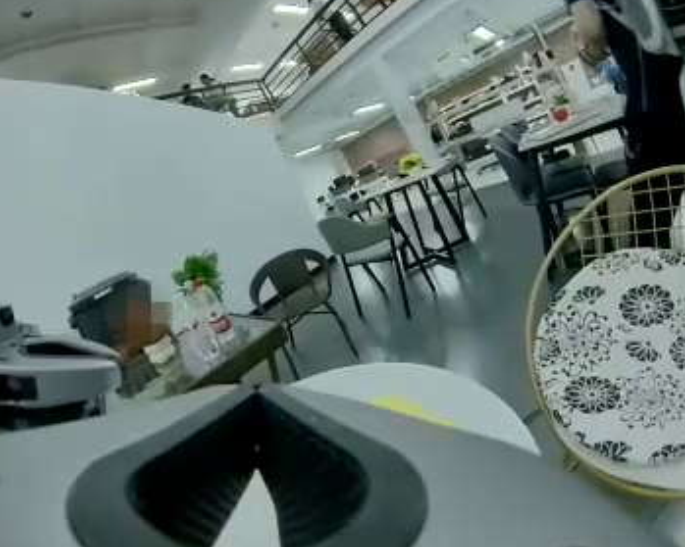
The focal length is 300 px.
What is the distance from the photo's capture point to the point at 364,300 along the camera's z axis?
2527mm

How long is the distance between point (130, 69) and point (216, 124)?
143.26 inches

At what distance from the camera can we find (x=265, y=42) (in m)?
4.66

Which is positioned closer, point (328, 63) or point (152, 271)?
point (152, 271)

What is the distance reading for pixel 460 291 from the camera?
2044 millimetres

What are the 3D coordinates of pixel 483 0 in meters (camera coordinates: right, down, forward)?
(2.008, -3.284, 2.860)

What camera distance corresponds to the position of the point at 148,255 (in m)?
2.02

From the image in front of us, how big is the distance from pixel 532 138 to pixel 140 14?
231.36 inches

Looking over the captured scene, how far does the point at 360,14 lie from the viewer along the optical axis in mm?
3602

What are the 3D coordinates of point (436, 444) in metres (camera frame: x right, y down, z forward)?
(0.025, 0.042, 0.071)

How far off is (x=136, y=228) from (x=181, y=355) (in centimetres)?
163.8

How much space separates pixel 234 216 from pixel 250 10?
426.0 centimetres

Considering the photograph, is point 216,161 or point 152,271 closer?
point 152,271

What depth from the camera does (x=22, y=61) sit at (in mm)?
2305

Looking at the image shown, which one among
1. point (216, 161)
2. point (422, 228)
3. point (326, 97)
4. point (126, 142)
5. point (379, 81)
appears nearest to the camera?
point (126, 142)

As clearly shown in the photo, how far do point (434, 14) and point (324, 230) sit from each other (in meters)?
3.41

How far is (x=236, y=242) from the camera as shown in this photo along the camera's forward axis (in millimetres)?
2674

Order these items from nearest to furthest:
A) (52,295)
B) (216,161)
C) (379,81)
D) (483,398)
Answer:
(483,398) < (52,295) < (216,161) < (379,81)

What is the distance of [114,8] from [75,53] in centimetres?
110.0

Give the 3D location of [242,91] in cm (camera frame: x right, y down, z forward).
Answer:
(-184.5, -365.0, 501.9)

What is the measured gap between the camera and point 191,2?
342.2 cm

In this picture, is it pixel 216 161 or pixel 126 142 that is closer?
pixel 126 142

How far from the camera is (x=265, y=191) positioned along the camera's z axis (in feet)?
10.23
